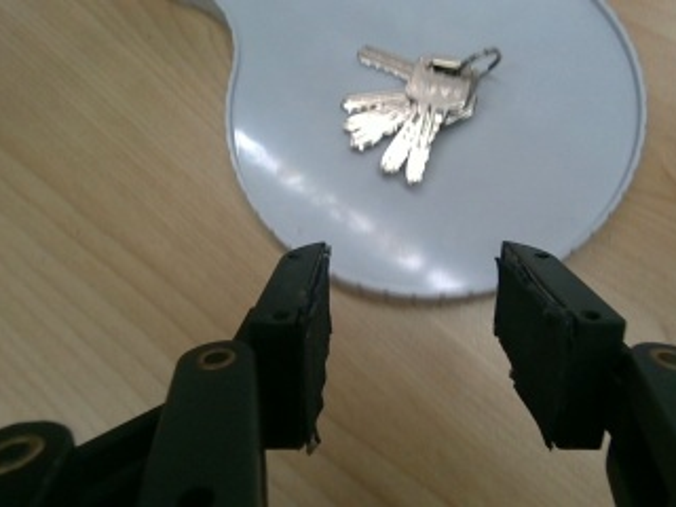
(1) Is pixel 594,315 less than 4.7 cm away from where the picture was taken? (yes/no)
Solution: No.
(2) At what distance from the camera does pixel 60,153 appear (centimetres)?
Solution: 22.1 cm.
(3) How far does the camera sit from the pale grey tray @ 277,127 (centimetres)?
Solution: 19.0 cm.
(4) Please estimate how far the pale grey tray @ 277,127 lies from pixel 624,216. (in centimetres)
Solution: 14.3 cm.
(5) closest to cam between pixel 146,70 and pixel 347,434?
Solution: Pixel 347,434.
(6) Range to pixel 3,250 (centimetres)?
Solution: 21.2 cm.
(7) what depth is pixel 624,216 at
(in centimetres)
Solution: 17.1 cm.
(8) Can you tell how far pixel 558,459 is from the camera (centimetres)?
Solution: 15.3 cm.
